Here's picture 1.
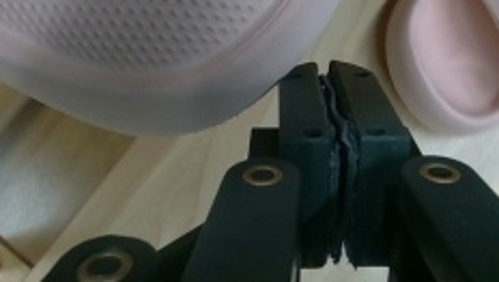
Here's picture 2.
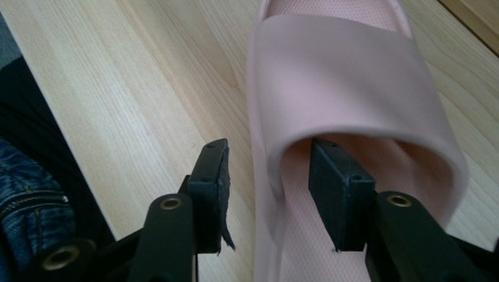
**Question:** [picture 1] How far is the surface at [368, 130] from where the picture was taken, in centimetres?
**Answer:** Close to 8.7 centimetres.

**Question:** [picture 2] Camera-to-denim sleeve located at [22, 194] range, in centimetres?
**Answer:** It's roughly 20.3 centimetres from the lens.

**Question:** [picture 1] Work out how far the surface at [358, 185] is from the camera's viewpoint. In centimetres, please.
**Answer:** Depth: 8.7 centimetres.

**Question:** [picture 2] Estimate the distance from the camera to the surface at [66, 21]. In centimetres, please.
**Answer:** It's about 20.4 centimetres away.

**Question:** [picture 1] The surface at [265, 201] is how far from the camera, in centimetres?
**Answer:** Estimated at 7.4 centimetres.

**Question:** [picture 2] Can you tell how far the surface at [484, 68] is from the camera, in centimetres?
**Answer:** 17.4 centimetres.

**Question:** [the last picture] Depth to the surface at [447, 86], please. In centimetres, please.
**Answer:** It's roughly 17.3 centimetres from the lens.

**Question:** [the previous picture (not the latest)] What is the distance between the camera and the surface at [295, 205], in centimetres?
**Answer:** Estimated at 7.2 centimetres.

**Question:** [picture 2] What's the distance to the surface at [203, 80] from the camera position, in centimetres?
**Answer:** Roughly 18.5 centimetres from the viewpoint.

